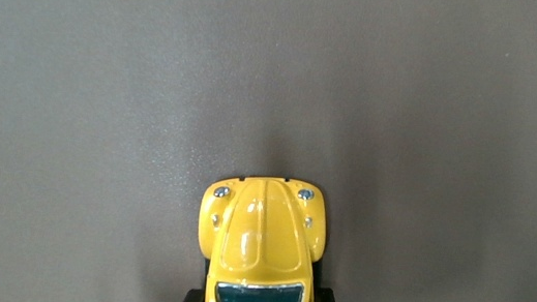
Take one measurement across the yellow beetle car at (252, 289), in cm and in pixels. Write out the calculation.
Physical size ≈ 3.4 cm
Edges: (206, 289), (312, 289)
Size in the image = 312 - 206 = 106 px
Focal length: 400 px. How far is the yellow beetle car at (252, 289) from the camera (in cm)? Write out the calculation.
Distance = focal length × physical size / size in the image = 400 × 3.4 / 106 = 12.8 cm
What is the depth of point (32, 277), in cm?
15.3
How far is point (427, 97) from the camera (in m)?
0.154
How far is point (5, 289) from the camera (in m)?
0.153
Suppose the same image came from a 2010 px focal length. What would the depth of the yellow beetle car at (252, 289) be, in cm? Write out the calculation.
Distance = focal length × physical size / size in the image = 2010 × 3.4 / 106 = 64.5 cm
